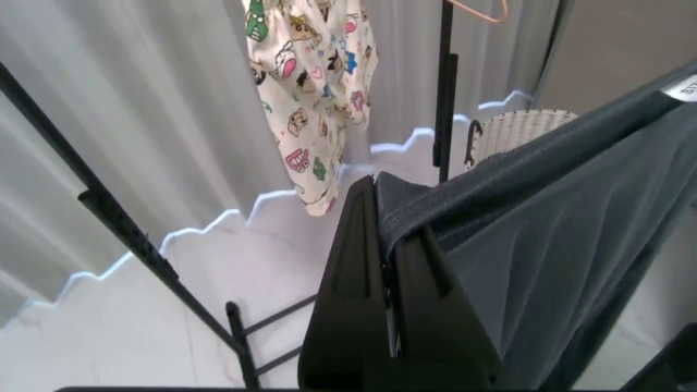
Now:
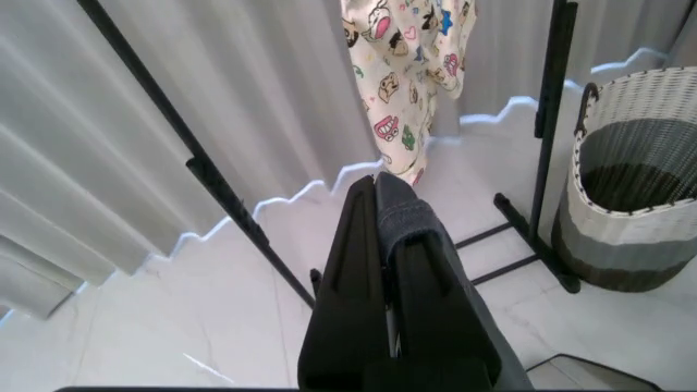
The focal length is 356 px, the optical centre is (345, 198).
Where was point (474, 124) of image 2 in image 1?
[383, 152]
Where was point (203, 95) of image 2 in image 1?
[101, 120]
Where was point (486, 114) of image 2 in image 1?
[393, 144]
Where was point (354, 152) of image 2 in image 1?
[269, 181]
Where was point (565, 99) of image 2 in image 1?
[456, 133]
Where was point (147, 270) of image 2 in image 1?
[24, 320]
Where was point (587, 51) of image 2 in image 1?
[473, 91]
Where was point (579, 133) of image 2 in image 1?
[468, 162]
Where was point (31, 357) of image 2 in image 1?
out of view
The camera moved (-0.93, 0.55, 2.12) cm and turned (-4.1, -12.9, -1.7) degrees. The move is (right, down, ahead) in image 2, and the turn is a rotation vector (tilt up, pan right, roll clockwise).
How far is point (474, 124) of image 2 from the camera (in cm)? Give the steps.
Match in image 1: (383, 152)
Lens distortion: small
Corrected for the turn = (383, 152) rotated by (4.1, 12.9, 1.7) degrees = (470, 125)
Shift in x = 470 - 474 = -4 px, too small to triangulate
Estimated depth: about 154.1 cm
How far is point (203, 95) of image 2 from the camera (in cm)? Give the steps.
Match in image 1: (101, 120)
Lens distortion: small
Corrected for the turn = (101, 120) rotated by (4.1, 12.9, 1.7) degrees = (204, 98)
Shift in y = 98 - 95 = 3 px, too small to triangulate
Estimated depth: about 117.8 cm
